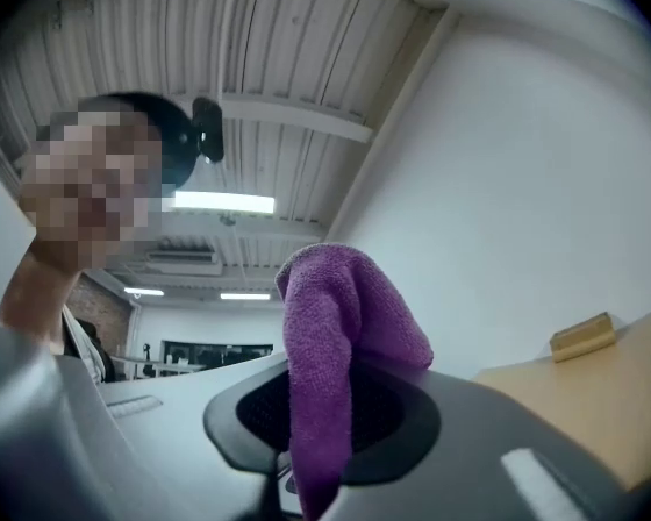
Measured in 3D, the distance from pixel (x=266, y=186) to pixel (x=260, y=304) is 3.03 m.
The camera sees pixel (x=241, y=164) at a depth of 1.68 m.
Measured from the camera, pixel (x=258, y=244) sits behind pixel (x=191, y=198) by 1.65 m.
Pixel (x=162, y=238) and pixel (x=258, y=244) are 1.76 m apart.
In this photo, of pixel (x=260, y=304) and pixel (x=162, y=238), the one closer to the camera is pixel (x=162, y=238).
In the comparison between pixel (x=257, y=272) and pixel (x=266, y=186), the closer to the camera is pixel (x=266, y=186).
